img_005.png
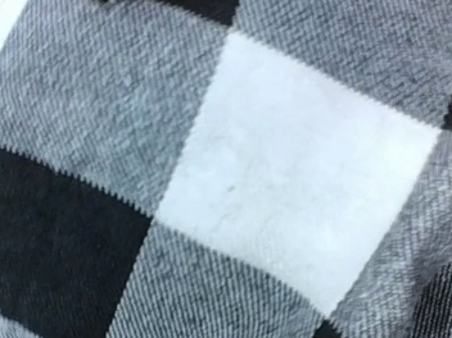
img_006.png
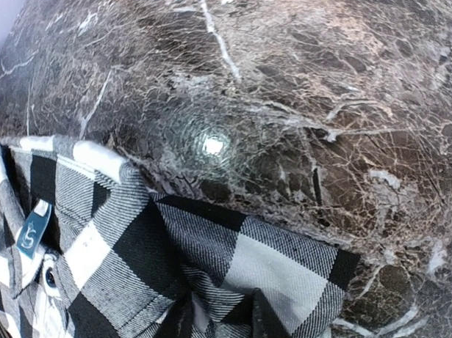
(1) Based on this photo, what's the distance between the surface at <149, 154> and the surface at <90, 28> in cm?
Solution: 16.1
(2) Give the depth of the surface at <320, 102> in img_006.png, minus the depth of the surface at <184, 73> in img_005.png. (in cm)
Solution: 4.3
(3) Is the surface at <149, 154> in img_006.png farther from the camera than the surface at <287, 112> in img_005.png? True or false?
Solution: True
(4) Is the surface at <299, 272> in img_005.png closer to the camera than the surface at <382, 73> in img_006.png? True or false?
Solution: True
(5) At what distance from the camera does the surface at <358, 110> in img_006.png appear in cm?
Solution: 10.2
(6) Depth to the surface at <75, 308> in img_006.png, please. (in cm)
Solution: 9.3
